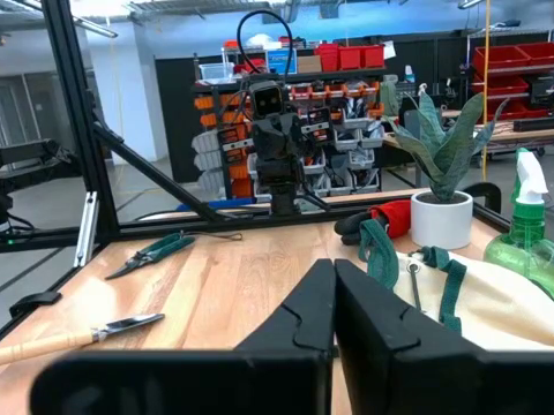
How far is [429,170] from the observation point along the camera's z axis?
0.563 meters

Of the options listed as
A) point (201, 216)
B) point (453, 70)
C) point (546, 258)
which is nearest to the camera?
point (546, 258)

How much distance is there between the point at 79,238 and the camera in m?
0.699

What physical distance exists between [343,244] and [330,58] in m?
1.978

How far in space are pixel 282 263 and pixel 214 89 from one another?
229.9 cm

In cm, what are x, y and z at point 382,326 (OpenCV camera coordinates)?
(1.9, 2.1, 6.5)

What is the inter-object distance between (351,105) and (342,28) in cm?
290.2

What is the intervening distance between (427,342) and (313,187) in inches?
95.47

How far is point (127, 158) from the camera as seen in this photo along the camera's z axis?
2.410 ft

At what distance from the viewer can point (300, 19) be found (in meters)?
4.609

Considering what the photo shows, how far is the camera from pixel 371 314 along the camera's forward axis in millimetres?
71

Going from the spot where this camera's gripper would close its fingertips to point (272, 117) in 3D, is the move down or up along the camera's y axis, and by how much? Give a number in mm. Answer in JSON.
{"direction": "up", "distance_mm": 165}

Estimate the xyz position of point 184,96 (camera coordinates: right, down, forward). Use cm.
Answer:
(-110.1, -132.6, 452.2)

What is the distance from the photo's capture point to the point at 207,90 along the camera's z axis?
8.841ft

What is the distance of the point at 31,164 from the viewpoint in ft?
2.881

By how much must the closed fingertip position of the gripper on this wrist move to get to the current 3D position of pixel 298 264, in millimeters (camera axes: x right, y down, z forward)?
(18, 70, 477)

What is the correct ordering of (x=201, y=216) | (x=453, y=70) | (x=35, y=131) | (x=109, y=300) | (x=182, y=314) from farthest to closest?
1. (x=35, y=131)
2. (x=453, y=70)
3. (x=201, y=216)
4. (x=109, y=300)
5. (x=182, y=314)

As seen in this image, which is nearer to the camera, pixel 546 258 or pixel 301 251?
pixel 546 258

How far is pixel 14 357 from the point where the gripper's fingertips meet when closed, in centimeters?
43.6

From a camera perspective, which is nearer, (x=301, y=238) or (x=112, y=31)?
(x=301, y=238)

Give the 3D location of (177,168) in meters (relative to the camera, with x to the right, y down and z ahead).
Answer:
(-1.243, -0.482, 4.755)

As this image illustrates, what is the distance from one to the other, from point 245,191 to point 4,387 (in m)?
2.421

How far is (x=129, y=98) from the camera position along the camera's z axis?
511.8cm

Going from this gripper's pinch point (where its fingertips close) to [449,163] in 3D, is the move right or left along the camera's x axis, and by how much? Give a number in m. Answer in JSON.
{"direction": "right", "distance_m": 0.240}

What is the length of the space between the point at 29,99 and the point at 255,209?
536.6cm

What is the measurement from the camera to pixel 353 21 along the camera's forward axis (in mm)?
4623

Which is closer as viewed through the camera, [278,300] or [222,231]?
[278,300]
